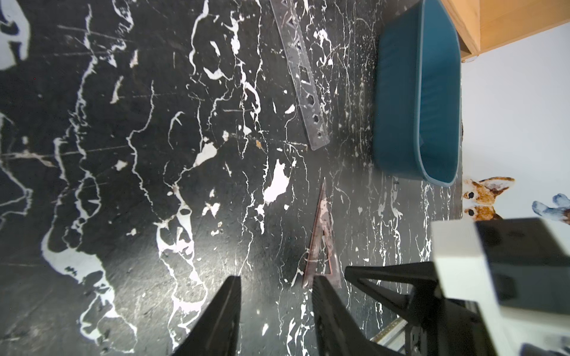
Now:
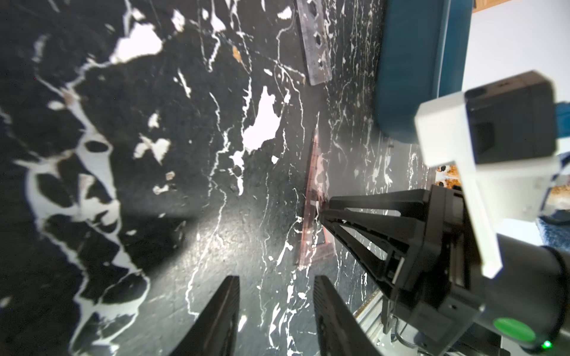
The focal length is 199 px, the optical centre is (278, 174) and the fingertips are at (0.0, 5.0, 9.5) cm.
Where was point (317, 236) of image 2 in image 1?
[325, 264]
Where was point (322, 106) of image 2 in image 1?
[323, 162]
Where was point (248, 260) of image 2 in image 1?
[269, 281]
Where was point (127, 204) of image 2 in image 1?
[197, 242]
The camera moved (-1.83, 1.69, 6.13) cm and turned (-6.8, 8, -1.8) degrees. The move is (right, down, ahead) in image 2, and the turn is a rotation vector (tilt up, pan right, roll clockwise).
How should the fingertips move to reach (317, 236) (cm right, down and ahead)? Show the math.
In image 1: (325, 264)
Lens distortion: small
Without the rotation = (325, 264) rotated by (6.8, -8, 1.8) degrees = (293, 236)
Disparity in x = 293 - 317 = -24 px
Pixels from centre = 293 - 278 = 15 px
Depth = (focal length · move right - pixels from centre · move ahead) / disparity = (199 · (-1.83) - 15 · 6.13) / (-24) = (-364.17 - 91.95) / (-24) = -456.12 / (-24) = 19.0 cm
Right of the camera ≈ 3.7 cm
Down from the camera ≈ 5.6 cm
Offset = (right, down, depth) - fingertips = (3.7, 5.6, 19.0) - (0.0, 5.0, 9.5) = (3.7, 0.6, 9.5) cm
Is that point where the fingertips would close? no
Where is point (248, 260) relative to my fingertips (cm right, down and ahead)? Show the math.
In image 1: (269, 281)
Lens distortion: small, but non-square pixels can throw off triangulation
Depth ≈ 13.7 cm
Right of the camera ≈ -2.0 cm
Down from the camera ≈ 5.6 cm
Offset = (right, down, depth) - fingertips = (-2.0, 5.6, 13.7) - (0.0, 5.0, 9.5) = (-2.0, 0.6, 4.2) cm
Is that point where the fingertips would close? no
